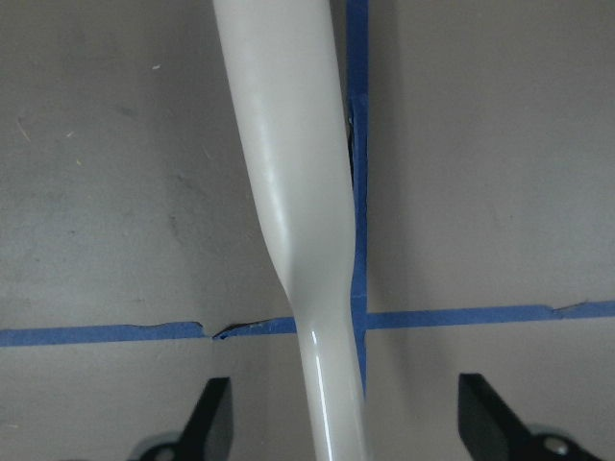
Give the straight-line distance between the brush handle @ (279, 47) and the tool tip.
It's 0.123 metres.
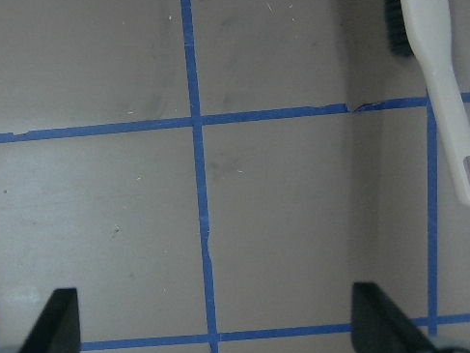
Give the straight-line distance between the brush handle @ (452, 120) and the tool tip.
It's 0.317 metres.
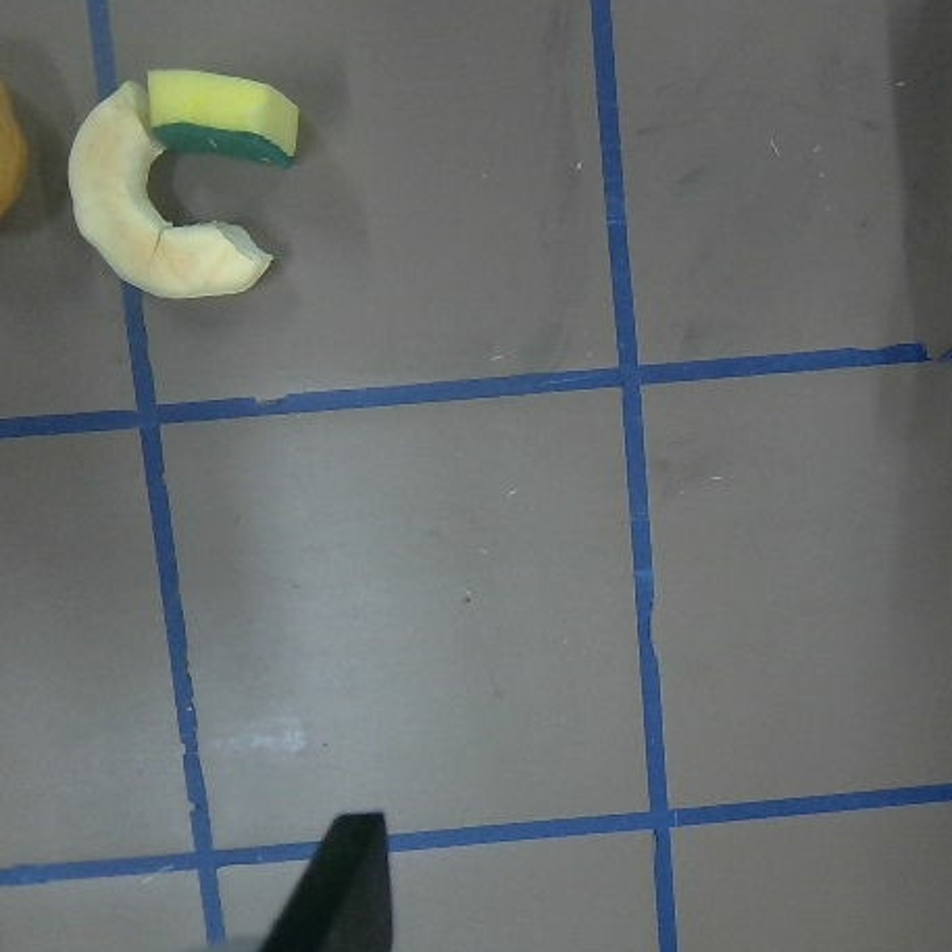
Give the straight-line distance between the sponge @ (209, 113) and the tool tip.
It's 0.389 metres.
